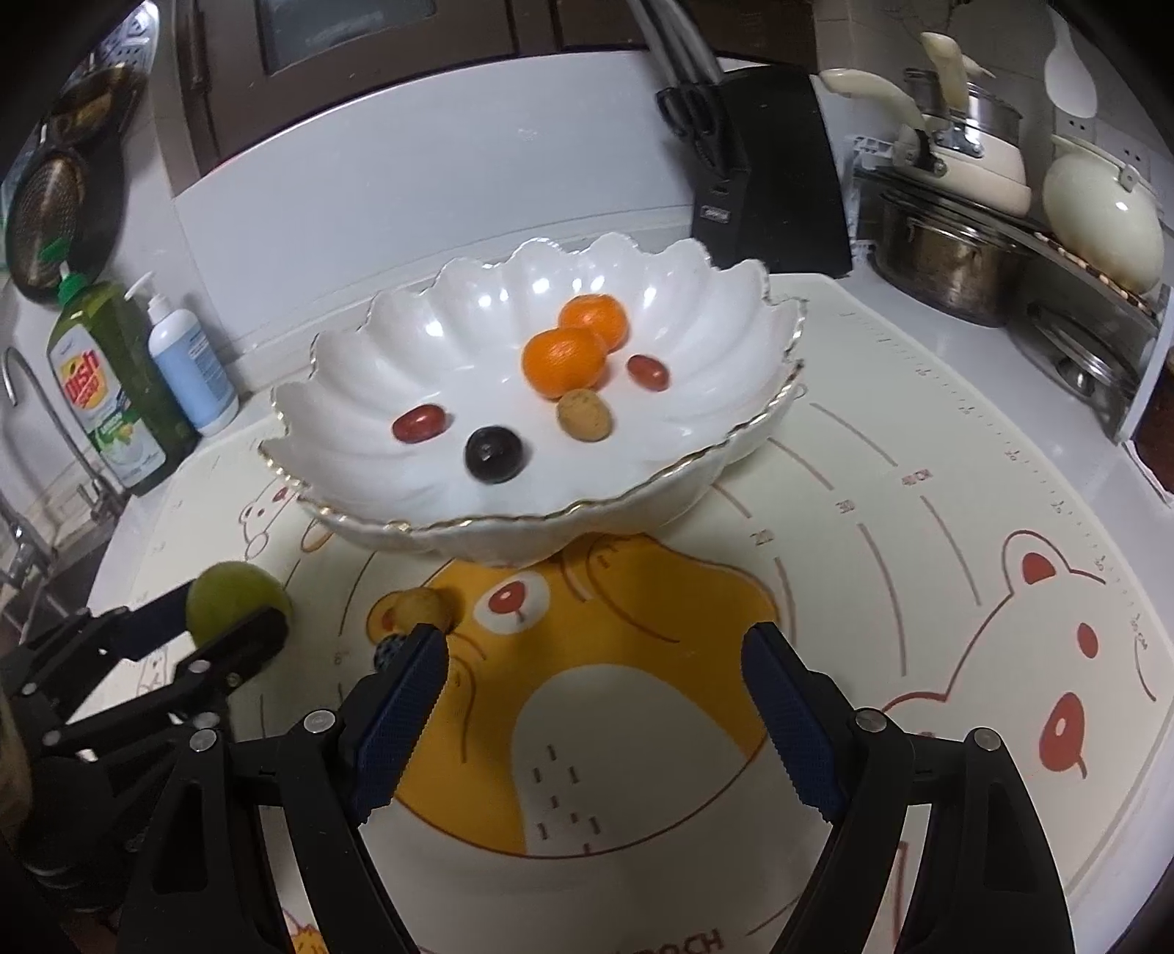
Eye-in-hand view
In top-left-origin pixel coordinates, is the y of the black knife block at <776, 210> minus the y of the blueberry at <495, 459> positive or negative?
negative
Starting at the camera, which would the arm touch after the shorter straight move, the blueberry or the black knife block at <776, 210>?
the blueberry
If the blueberry were picked up and set down right beside the black knife block at <776, 210>, would it have moved mostly away from the camera or toward the camera?
away from the camera
An arrow drawn on the photo from the blueberry to the black knife block at <776, 210> points which way horizontally, left or right?
right
If I put my fingers on the right side of the black knife block at <776, 210>, from the camera's view, are they between the black knife block at <776, 210> and the blueberry?
no
